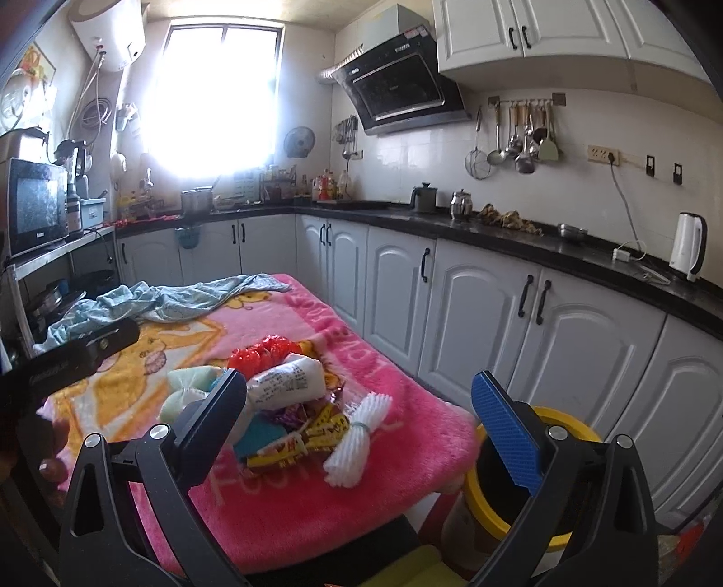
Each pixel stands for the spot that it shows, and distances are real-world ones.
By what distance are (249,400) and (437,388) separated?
3.096ft

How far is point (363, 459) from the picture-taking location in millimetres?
244

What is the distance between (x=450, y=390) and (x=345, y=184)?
5.873 ft

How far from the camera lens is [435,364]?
104.1cm

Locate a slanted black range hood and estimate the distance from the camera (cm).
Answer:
(402, 95), 132.8 cm

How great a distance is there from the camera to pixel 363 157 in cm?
201.2

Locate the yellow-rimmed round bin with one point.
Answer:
(503, 482)

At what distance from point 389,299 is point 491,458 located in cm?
85.3

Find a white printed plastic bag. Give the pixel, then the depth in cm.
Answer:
(289, 382), 28.6 cm

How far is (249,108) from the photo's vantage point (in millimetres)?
1827

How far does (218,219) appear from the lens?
156.0cm

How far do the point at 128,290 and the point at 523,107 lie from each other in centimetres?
173.1

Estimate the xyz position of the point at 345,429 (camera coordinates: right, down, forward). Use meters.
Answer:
(-0.016, 0.146, 0.282)

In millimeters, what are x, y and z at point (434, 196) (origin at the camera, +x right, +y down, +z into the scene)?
(428, -568, 1459)

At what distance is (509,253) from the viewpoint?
2.262 feet

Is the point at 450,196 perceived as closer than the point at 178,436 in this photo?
No

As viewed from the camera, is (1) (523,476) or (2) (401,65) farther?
(2) (401,65)

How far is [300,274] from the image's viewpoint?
196.5 cm

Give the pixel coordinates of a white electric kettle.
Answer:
(688, 246)

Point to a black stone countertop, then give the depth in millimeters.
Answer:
(520, 246), 657 millimeters

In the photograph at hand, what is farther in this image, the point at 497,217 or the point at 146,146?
the point at 146,146

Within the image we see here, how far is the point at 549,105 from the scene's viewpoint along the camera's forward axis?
31.80 inches
